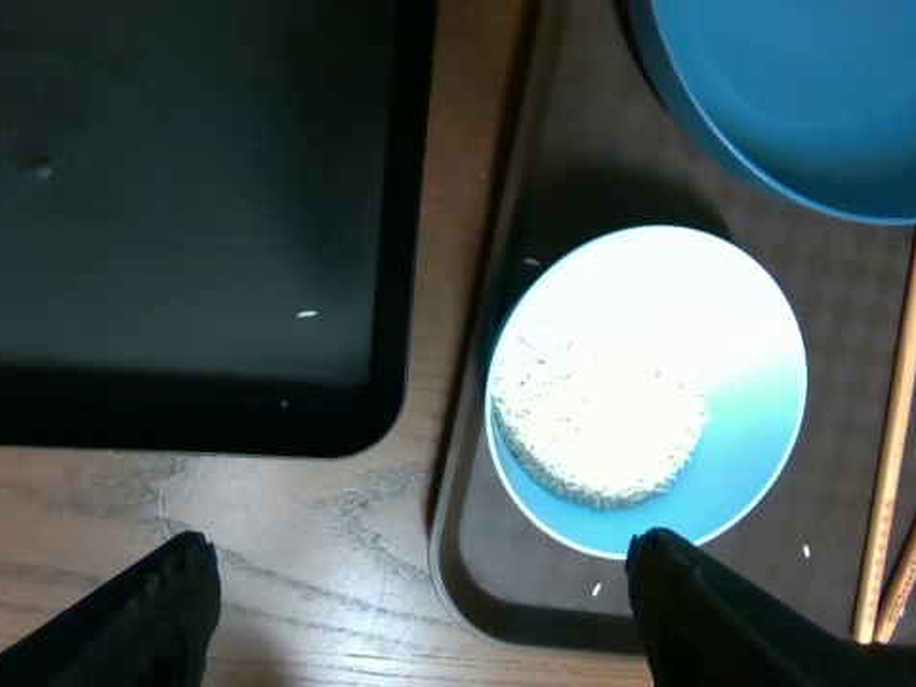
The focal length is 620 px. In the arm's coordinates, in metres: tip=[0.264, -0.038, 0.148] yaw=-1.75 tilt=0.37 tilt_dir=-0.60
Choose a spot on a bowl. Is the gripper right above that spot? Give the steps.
Bowl: at (663, 283)
Spot straight below the gripper: (354, 383)
Gap right in the image ≈ 0.117 m
Gap up in the image ≈ 0.040 m
Image right, in the arm's axes = (cos(yaw), sin(yaw)) = (cos(-1.75), sin(-1.75)) = (-0.178, -0.984)
Image up, in the arm's axes = (-sin(yaw), cos(yaw)) = (0.984, -0.178)
Move = gap right × image right + gap up × image up = 0.117 × (-0.178, -0.984) + 0.040 × (0.984, -0.178) = (0.019, -0.122) m
Target = tip + move = (0.264, -0.038) + (0.019, -0.122) = (0.283, -0.160) m
Length of the move = √(0.019² + (-0.122)²) = 0.123 m
Lined up (within 0.02 m)? 0.123 ≥ 0.02, so no
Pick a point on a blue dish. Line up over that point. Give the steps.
Blue dish: at (848, 98)
Spot straight below the gripper: (354, 383)
Gap right in the image ≈ 0.208 m
Gap up in the image ≈ 0.119 m
Image right, in the arm's axes = (cos(yaw), sin(yaw)) = (cos(-1.75), sin(-1.75)) = (-0.178, -0.984)
Image up, in the arm's axes = (-sin(yaw), cos(yaw)) = (0.984, -0.178)
Move = gap right × image right + gap up × image up = 0.208 × (-0.178, -0.984) + 0.119 × (0.984, -0.178) = (0.080, -0.226) m
Target = tip + move = (0.264, -0.038) + (0.080, -0.226) = (0.344, -0.264) m
Length of the move = √(0.080² + (-0.226)²) = 0.240 m
Lined up before the move (within 0.02 m)? 0.240 ≥ 0.02, so no
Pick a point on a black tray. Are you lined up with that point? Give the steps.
Black tray: at (607, 170)
Spot straight below the gripper: (354, 383)
Gap right in the image ≈ 0.102 m
Gap up in the image ≈ 0.086 m
Image right, in the arm's axes = (cos(yaw), sin(yaw)) = (cos(-1.75), sin(-1.75)) = (-0.178, -0.984)
Image up, in the arm's axes = (-sin(yaw), cos(yaw)) = (0.984, -0.178)
Move = gap right × image right + gap up × image up = 0.102 × (-0.178, -0.984) + 0.086 × (0.984, -0.178) = (0.066, -0.116) m
Target = tip + move = (0.264, -0.038) + (0.066, -0.116) = (0.330, -0.154) m
Length of the move = √(0.066² + (-0.116)²) = 0.133 m
Lined up (within 0.02 m)? 0.133 ≥ 0.02, so no
